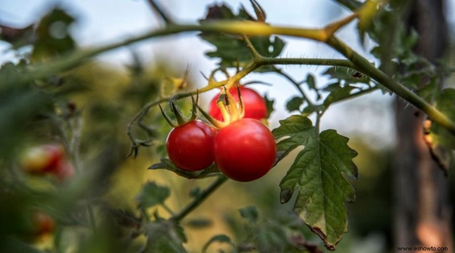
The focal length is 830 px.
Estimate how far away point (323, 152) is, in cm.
39.7
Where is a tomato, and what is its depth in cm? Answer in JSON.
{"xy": [244, 150], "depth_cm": 35.3}
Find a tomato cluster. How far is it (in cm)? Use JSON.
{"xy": [226, 143], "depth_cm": 35.7}
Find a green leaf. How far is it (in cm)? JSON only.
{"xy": [318, 176], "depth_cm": 38.9}
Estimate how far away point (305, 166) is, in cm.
39.2
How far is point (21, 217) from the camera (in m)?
0.228
